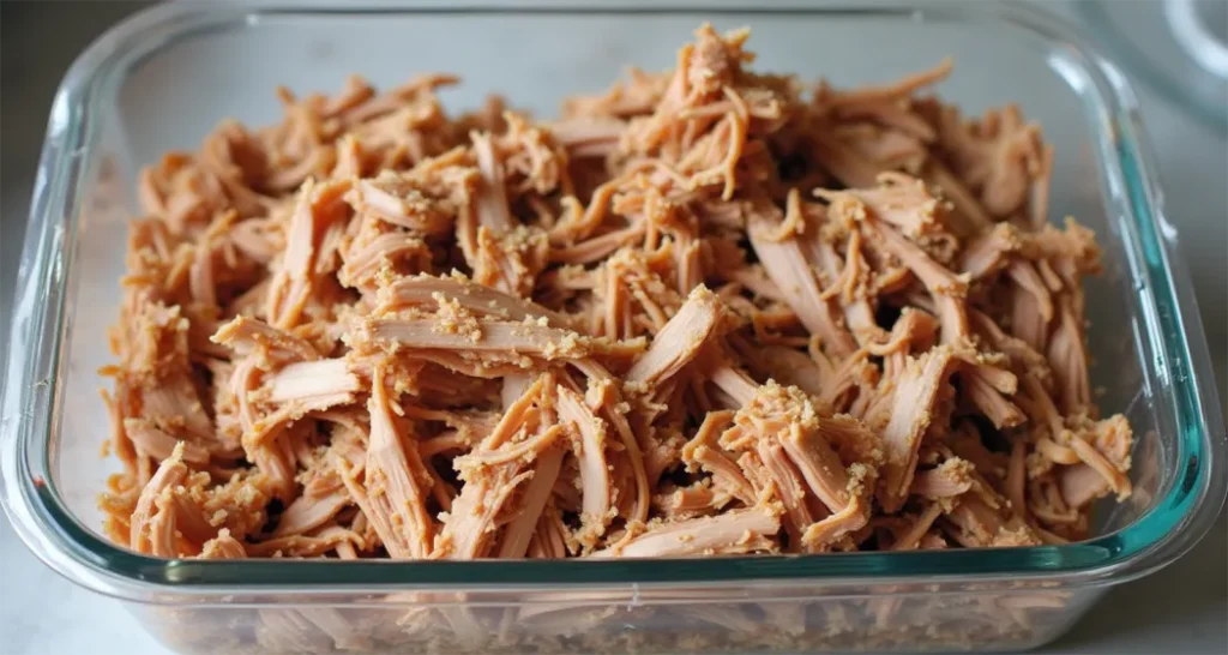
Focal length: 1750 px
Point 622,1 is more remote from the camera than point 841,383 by 0.063 m.
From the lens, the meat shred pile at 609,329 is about 0.304 m away.
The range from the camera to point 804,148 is 0.345 m.
